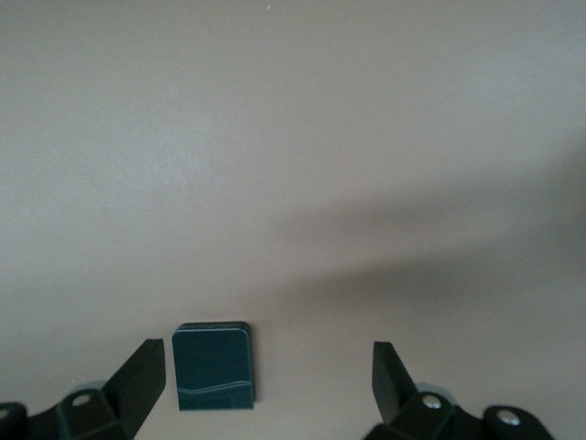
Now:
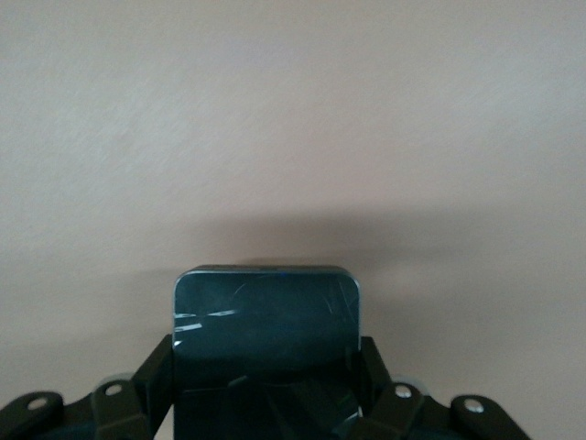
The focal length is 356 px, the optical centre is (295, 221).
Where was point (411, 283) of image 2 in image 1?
[344, 305]
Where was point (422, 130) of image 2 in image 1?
[337, 214]
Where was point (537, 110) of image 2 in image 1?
[410, 191]
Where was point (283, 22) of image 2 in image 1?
[245, 167]
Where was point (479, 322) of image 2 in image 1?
[393, 325]
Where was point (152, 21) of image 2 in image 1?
[174, 179]
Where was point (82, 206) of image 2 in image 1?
[152, 282]
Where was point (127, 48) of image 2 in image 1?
[164, 195]
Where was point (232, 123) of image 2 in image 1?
[224, 227]
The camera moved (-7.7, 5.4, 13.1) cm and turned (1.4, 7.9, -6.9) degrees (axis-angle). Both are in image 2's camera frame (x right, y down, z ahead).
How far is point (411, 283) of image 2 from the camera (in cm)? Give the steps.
Match in image 1: (344, 305)
Lens distortion: small
Corrected for the turn = (344, 305) rotated by (-1.4, -7.9, 6.9) degrees = (284, 316)
Disparity in x = 284 - 411 = -127 px
Pixels from centre = 284 - 295 = -11 px
Depth = (focal length * move right - pixels from centre * move ahead) / disparity = (356 * (-7.7) - (-11) * 13.1) / (-127) = (-2741.2 - (-144.1)) / (-127) = -2597.1 / (-127) = 20.4 cm
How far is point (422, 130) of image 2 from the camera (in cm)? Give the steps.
Match in image 1: (337, 214)
Lens distortion: small
Corrected for the turn = (337, 214) rotated by (-1.4, -7.9, 6.9) degrees = (288, 225)
Disparity in x = 288 - 422 = -134 px
Pixels from centre = 288 - 295 = -7 px
Depth = (focal length * move right - pixels from centre * move ahead) / disparity = (356 * (-7.7) - (-7) * 13.1) / (-134) = (-2741.2 - (-91.7)) / (-134) = -2649.5 / (-134) = 19.8 cm
